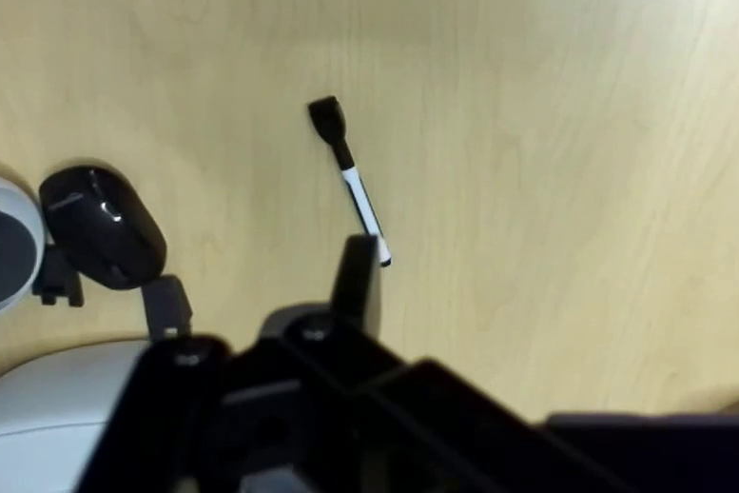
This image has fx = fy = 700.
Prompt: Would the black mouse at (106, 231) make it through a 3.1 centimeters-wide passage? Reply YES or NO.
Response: NO

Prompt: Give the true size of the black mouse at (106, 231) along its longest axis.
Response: It comes to about 9.3 centimeters.

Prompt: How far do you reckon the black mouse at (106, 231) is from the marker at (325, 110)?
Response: Just about 16.4 centimeters.

